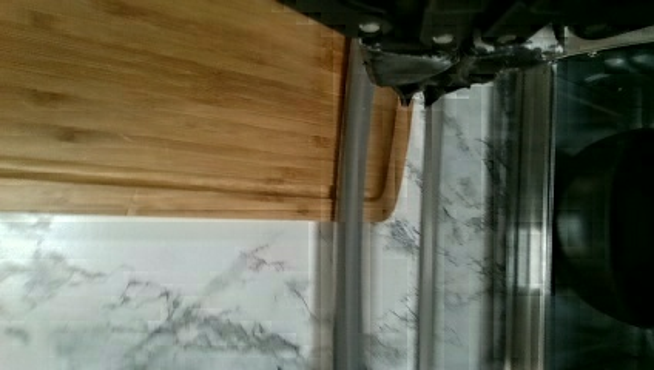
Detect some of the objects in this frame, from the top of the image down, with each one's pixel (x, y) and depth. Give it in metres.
- black glass stove: [600, 96]; 0.477 m
- wooden cutting board: [201, 108]; 0.259 m
- black pot: [605, 193]; 0.360 m
- gray metal bar: [529, 241]; 0.400 m
- gray metal bar: [347, 346]; 0.289 m
- gray metal bar: [426, 349]; 0.374 m

